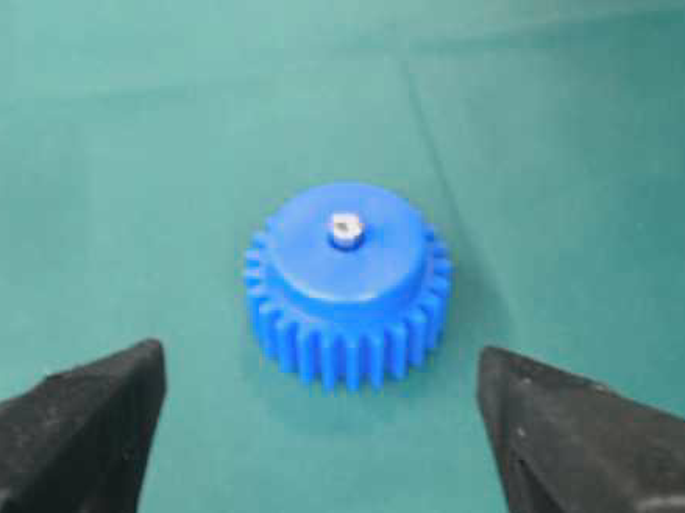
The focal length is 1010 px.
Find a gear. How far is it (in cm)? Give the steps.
Location: (345, 268)
Edge pixels: (247, 286), (450, 286)
Apparent span = 450 - 247 = 203 px
Physical span: about 7.8 cm
Distance = focal length * physical span / apparent span = 1010 * 7.8 / 203 = 38.8 cm
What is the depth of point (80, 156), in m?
0.471
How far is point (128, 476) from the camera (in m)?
0.141
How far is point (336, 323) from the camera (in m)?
0.372
